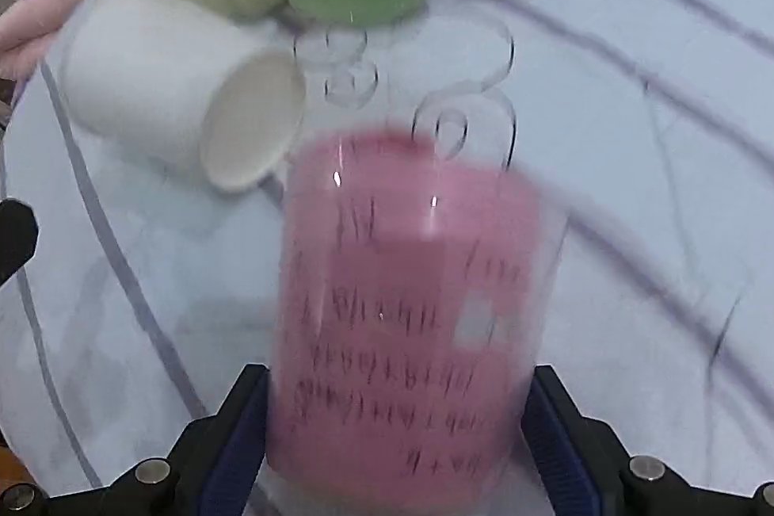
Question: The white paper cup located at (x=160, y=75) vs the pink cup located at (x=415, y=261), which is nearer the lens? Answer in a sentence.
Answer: Looking at the white paper cup located at (x=160, y=75) and the pink cup located at (x=415, y=261), what sits nearer the lens is the pink cup.

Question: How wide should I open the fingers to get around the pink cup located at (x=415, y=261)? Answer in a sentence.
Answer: Edge to edge, the pink cup located at (x=415, y=261) spans 54 millimetres.

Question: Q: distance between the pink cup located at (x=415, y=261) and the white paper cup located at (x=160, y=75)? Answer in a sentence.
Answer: The actual distance between the pink cup located at (x=415, y=261) and the white paper cup located at (x=160, y=75) is close to 110 millimetres.

